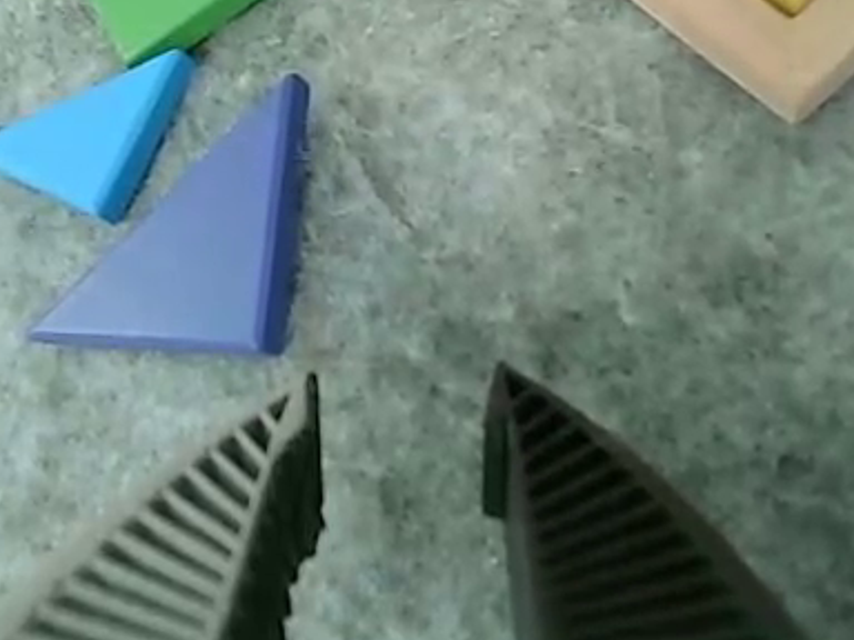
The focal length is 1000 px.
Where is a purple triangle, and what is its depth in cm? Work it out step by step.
Location: (207, 258)
Endpoints: (159, 200), (288, 325)
Apparent size = sqrt((288 - 159)**2 + (325 - 200)**2) = 180 px
Physical size ~ 3.1 cm
Distance from the camera = focal length * physical size / apparent size = 1000 * 3.1 / 180 = 17.2 cm
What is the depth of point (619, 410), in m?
0.143
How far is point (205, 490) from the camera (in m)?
0.103
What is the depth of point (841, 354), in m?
0.135
